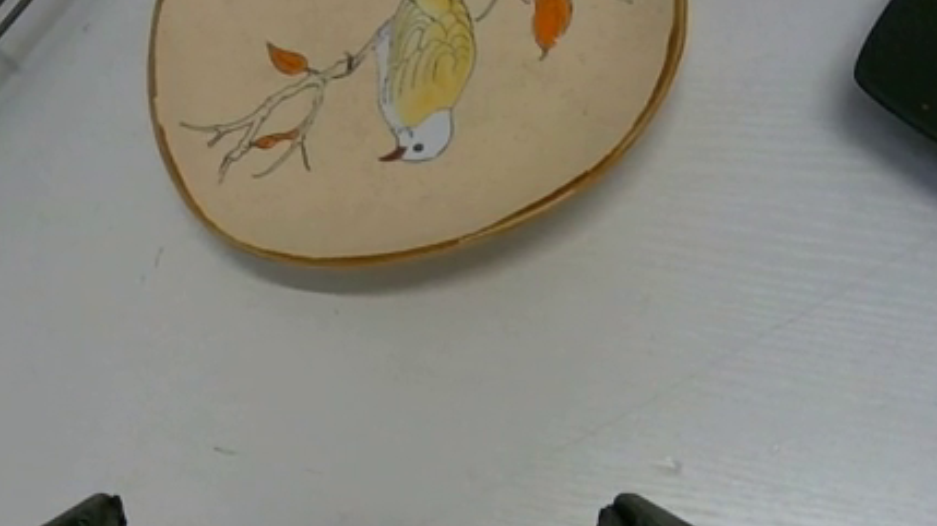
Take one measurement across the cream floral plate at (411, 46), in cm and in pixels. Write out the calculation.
Actual size ≈ 19.2 cm
Edge pixels: (151, 57), (678, 57)
Apparent size = 678 - 151 = 527 px
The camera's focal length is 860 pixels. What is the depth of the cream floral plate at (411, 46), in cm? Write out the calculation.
Depth = focal length × actual size / apparent size = 860 × 19.2 / 527 = 31.3 cm
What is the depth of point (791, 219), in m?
0.264
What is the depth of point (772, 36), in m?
0.282
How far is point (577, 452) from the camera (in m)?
0.266
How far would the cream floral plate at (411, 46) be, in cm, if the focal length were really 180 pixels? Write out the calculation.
Depth = focal length × actual size / apparent size = 180 × 19.2 / 527 = 6.6 cm
